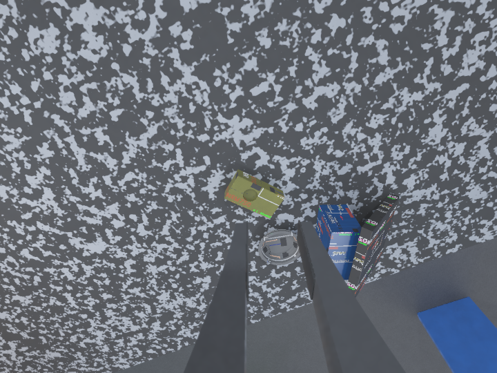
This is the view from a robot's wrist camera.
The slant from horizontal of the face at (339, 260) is 0 degrees.
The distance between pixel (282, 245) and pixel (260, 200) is 88 mm.
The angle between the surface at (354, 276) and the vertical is 47 degrees.
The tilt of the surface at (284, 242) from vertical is 90 degrees.
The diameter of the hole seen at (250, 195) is 17 mm.
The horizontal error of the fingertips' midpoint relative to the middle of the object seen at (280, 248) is 160 mm.
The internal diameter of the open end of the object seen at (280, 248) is 50 mm.
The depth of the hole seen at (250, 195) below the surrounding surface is 4 mm.
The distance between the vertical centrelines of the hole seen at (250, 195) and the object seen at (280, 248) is 92 mm.
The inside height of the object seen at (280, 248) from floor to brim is 11 mm.
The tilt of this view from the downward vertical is 29 degrees.
